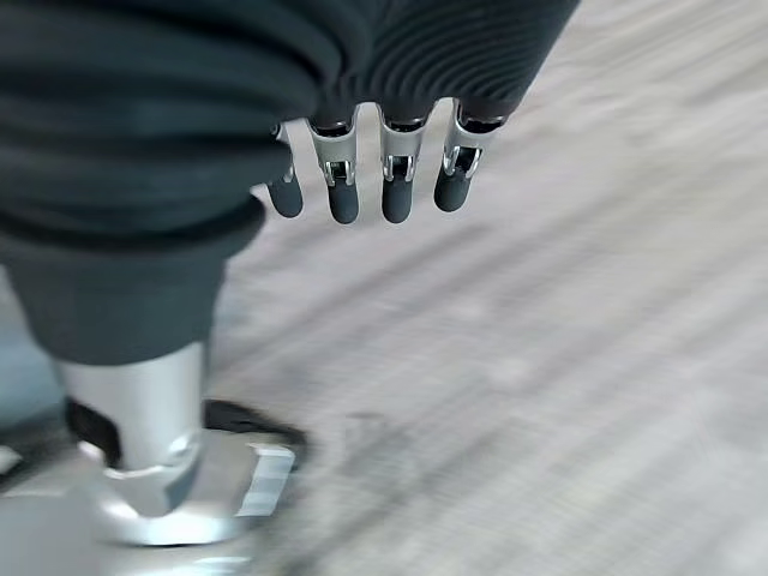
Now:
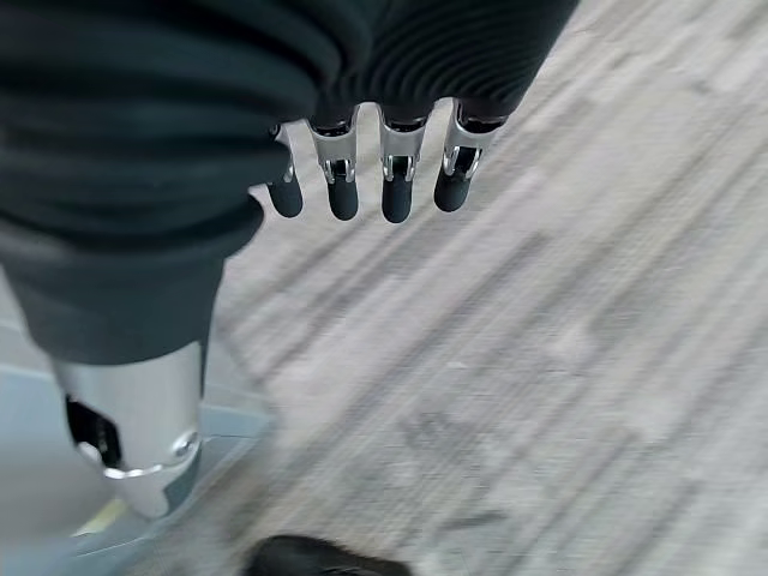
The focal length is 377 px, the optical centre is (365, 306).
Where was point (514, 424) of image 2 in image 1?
[413, 357]
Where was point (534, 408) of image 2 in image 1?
[431, 350]
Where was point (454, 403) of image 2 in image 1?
[374, 333]
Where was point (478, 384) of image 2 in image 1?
[395, 323]
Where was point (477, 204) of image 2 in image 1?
hidden
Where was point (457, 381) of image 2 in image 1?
[380, 316]
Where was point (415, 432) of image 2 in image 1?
[337, 347]
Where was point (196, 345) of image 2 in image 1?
on the gripper
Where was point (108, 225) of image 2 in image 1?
on the gripper
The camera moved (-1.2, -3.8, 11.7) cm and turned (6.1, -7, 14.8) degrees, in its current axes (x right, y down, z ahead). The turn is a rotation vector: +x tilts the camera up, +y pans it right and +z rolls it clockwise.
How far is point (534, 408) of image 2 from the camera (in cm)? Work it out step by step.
Match in image 1: (431, 350)
Lens distortion: small
With the camera's turn undone = (431, 350) rotated by (-6.1, 7, -14.8) degrees = (496, 368)
Parallax in y = 368 - 408 = -40 px
Pixels from centre = 368 - 306 = 62 px
Depth = (focal length * move down - pixels from centre * move ahead) / parallax = (377 * (-3.8) - 62 * 11.7) / (-40) = (-1432.6 - 725.4) / (-40) = -2158 / (-40) = 54.0 cm
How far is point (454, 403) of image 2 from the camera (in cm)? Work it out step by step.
Match in image 1: (374, 333)
Lens distortion: small
With the camera's turn undone = (374, 333) rotated by (-6.1, 7, -14.8) degrees = (432, 365)
Parallax in y = 365 - 403 = -38 px
Pixels from centre = 365 - 306 = 59 px
Depth = (focal length * move down - pixels from centre * move ahead) / parallax = (377 * (-3.8) - 59 * 11.7) / (-38) = (-1432.6 - 690.3) / (-38) = -2122.9 / (-38) = 55.9 cm
